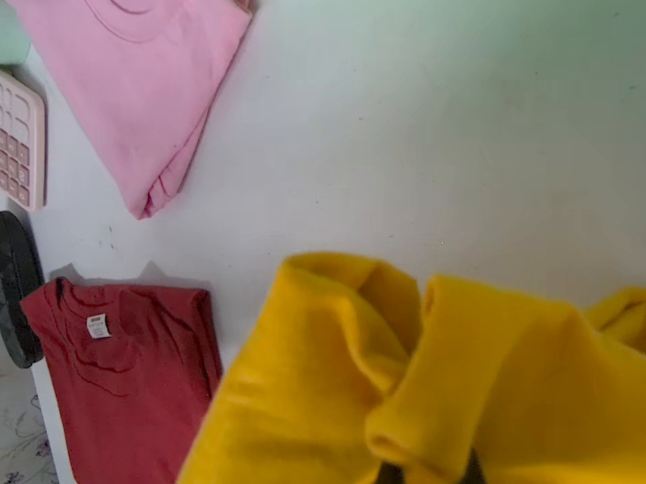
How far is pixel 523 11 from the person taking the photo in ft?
0.526

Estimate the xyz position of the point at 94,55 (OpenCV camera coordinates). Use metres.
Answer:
(-0.159, -0.127, 0.359)

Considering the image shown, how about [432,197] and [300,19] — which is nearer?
[432,197]

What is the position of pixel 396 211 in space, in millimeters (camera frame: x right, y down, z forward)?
(38, -14, 224)

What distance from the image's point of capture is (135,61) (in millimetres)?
323

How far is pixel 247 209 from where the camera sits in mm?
301

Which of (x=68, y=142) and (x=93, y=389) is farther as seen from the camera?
(x=93, y=389)

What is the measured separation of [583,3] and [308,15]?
137 millimetres

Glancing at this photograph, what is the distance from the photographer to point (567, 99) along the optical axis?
0.513 ft

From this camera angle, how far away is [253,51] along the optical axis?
26.7cm

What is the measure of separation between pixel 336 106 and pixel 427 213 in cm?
7.2

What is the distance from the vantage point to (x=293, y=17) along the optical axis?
24.1 centimetres

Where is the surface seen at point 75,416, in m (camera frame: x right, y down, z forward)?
(-0.241, 0.162, 0.542)

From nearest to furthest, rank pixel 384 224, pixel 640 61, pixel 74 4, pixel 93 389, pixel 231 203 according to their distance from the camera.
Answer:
pixel 640 61
pixel 384 224
pixel 231 203
pixel 74 4
pixel 93 389

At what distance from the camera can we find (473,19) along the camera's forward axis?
17.4 centimetres

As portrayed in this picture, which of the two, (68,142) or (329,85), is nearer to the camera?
(329,85)

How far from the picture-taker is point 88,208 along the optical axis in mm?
453

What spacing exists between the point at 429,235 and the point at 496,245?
0.111ft

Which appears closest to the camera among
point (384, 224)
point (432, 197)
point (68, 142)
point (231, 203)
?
point (432, 197)

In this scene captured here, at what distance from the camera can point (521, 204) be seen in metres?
0.179

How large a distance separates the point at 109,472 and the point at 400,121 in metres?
0.454

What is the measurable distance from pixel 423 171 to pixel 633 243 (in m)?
0.094

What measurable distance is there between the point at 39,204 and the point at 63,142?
8.7 centimetres
